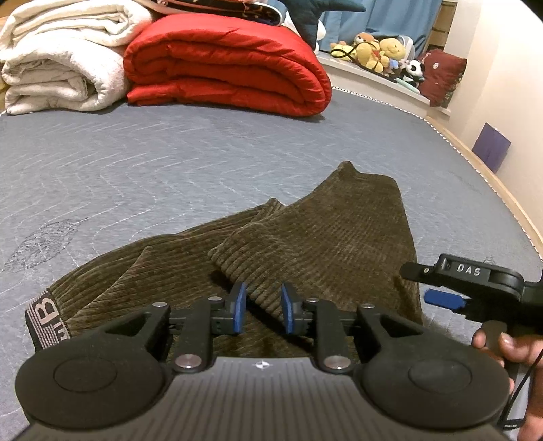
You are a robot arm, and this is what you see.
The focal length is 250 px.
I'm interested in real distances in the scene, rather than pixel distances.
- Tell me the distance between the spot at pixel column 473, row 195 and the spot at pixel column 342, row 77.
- about 32.5 inches
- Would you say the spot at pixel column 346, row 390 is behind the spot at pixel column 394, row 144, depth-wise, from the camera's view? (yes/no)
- no
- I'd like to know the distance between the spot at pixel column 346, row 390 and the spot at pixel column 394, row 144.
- about 33.4 inches
